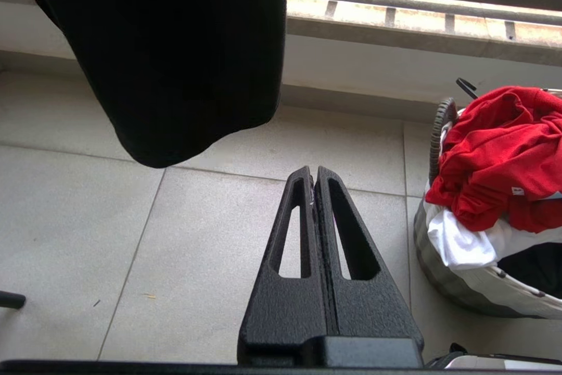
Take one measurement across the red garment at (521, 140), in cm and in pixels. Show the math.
Physical size ~ 19.2 cm
Opposite edges: (519, 229), (523, 87)
Size in the image = sqrt((523 - 519)**2 + (229 - 87)**2) = 142 px
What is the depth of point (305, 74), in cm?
84.8
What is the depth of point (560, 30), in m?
0.71
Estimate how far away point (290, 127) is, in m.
0.93
